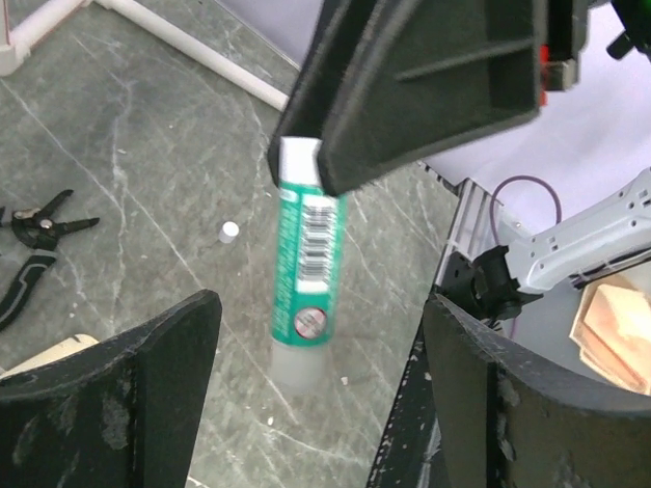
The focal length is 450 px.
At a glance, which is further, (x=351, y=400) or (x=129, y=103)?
(x=129, y=103)

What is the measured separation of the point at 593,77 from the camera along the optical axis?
644 mm

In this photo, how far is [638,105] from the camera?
2.129ft

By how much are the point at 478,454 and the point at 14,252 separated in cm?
48.8

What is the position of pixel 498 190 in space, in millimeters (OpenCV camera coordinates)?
(310, -95, 789)

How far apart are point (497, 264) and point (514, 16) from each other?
1.588ft

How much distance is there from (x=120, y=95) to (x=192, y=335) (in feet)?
1.828

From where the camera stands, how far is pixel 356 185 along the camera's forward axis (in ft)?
0.388

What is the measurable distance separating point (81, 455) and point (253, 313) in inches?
18.47

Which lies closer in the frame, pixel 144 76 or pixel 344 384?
pixel 344 384

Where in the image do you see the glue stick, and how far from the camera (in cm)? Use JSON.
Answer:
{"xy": [305, 276], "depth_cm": 12.2}

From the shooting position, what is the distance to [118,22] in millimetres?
631

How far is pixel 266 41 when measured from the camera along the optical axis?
30.03 inches

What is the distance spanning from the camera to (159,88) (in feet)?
2.013

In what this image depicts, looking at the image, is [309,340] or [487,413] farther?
[309,340]

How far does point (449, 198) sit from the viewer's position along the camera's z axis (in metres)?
0.807

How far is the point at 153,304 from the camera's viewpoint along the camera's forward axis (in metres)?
0.483

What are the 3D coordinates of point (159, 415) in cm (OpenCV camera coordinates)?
(-3.6, 3.7, 9.7)
